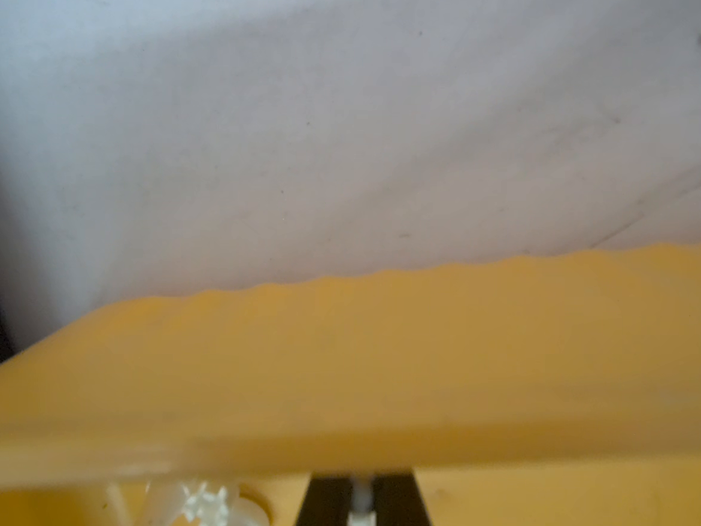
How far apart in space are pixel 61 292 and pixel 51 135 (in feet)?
0.14

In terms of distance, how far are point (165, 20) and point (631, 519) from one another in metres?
0.18

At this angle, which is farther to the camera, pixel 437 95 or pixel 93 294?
pixel 93 294

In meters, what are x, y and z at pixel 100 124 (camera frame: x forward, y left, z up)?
(0.099, 0.063, 0.033)

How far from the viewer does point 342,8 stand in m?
0.08

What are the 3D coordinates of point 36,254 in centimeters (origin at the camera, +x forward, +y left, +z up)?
(11.5, 8.8, 0.3)

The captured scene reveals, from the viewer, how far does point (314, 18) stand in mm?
86

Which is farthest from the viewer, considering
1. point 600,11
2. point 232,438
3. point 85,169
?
point 85,169

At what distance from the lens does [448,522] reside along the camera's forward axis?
0.13 meters

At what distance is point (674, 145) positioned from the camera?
89 millimetres

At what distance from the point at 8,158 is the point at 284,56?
3.09 inches

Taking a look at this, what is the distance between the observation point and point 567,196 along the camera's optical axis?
9.6cm

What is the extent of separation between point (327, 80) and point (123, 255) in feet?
0.24

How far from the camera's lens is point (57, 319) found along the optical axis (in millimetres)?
122

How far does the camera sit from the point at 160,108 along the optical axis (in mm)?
96

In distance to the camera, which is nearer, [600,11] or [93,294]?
[600,11]

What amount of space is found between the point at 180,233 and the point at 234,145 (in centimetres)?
2.8

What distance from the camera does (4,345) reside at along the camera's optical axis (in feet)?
0.40

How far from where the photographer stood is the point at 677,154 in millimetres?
90

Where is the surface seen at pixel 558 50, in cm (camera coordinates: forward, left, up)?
(8.4, -4.6, 4.4)

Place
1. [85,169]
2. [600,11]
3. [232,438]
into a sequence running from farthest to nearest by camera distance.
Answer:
[85,169] > [600,11] > [232,438]

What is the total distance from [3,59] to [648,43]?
15.1 centimetres

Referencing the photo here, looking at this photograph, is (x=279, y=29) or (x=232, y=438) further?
(x=279, y=29)
